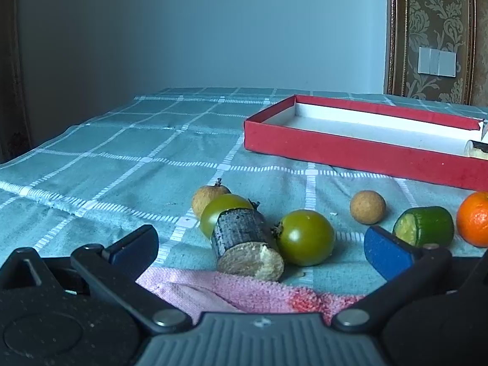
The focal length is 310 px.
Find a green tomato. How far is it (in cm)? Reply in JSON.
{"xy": [307, 237], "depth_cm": 16.9}
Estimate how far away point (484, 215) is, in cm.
17.2
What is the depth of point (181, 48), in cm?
90.2
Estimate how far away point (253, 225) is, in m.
0.164
